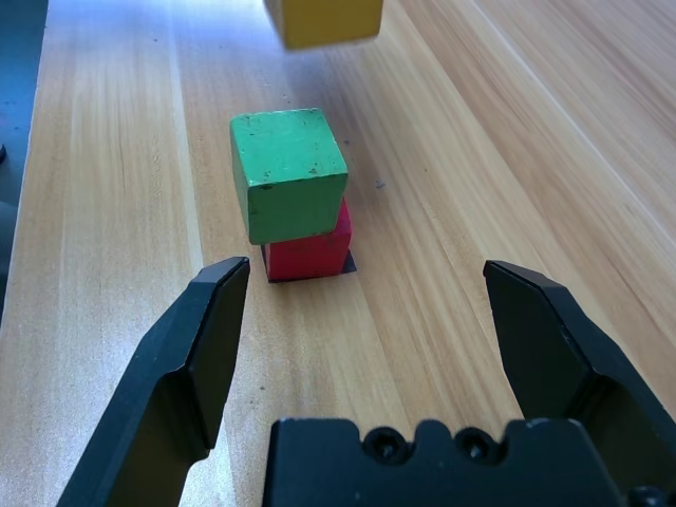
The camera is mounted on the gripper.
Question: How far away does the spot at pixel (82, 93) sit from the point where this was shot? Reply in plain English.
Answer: Maybe 11.0 inches.

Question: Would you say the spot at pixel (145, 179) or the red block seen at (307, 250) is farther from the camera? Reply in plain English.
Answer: The spot at pixel (145, 179) is farther.

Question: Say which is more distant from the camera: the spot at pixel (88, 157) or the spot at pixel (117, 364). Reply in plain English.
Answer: Looks like the spot at pixel (88, 157).

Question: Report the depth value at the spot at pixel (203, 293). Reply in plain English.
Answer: Estimated at 3.8 inches.

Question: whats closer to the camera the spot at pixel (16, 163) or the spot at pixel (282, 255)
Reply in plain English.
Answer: The spot at pixel (282, 255) is in front.

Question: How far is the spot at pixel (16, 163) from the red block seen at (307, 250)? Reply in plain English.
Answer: 52.1 inches or so.

